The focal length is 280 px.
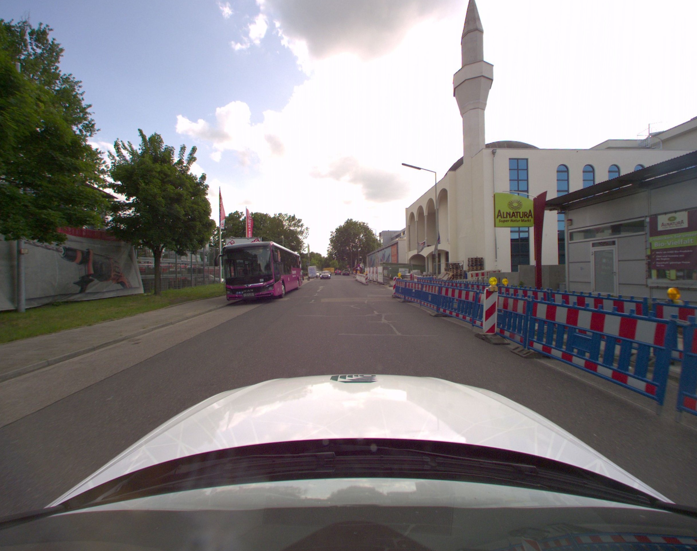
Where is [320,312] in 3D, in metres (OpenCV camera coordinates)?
(-1.02, 1.31, 9.98)

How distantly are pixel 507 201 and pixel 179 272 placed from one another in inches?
962

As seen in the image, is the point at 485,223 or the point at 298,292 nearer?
the point at 298,292

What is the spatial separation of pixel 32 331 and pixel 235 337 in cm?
561

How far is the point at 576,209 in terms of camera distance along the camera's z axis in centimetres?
1419

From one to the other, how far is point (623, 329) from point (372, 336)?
165 inches

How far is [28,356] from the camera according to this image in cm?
554

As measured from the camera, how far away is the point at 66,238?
10535 mm

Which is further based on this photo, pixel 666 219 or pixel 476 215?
pixel 476 215

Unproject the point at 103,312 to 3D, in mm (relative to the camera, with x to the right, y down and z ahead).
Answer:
(-9808, 1438, 11246)

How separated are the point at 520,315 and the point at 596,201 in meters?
12.0

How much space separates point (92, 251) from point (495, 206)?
20868mm

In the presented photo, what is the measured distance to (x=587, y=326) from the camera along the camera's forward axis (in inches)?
161

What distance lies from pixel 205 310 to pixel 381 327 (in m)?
8.53

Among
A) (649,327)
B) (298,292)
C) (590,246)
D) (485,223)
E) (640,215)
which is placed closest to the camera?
(649,327)

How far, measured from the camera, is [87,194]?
29.3ft

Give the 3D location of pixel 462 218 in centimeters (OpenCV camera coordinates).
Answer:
(1151, -569, 2802)

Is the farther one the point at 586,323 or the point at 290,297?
the point at 290,297

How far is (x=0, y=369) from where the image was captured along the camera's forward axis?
4.84 metres

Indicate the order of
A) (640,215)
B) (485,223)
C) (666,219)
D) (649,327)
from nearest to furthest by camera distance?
(649,327)
(666,219)
(640,215)
(485,223)

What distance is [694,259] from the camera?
376 inches

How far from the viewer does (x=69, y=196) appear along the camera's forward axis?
865cm

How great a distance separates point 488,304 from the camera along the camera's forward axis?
6.44m
